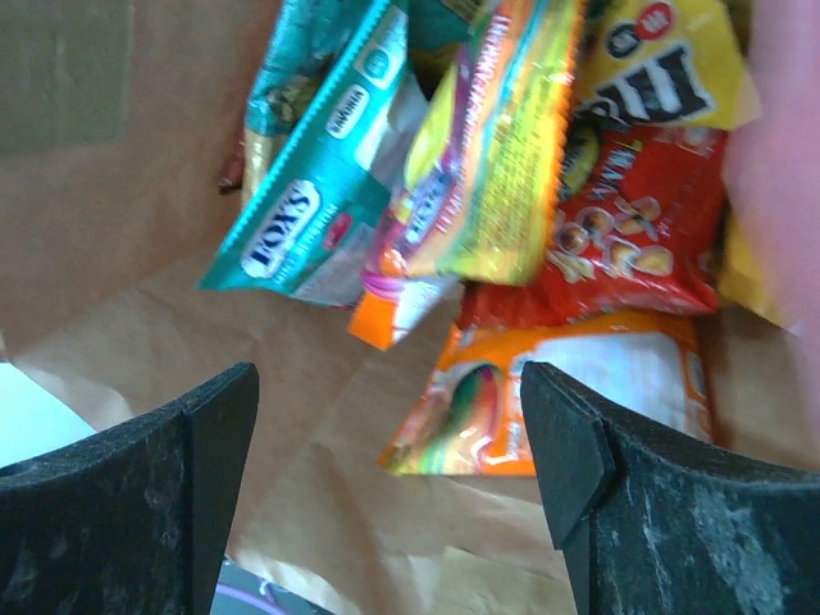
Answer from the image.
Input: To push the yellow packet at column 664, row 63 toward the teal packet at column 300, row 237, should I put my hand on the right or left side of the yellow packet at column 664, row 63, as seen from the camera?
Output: right
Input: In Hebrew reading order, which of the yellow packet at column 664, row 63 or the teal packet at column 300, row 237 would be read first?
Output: the yellow packet
